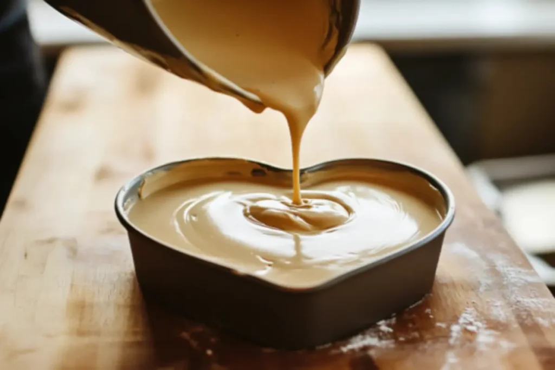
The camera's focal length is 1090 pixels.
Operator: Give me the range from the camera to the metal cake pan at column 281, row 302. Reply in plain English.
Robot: The z-distance from the camera to the metal cake pan at column 281, row 302 is 24.7 inches.
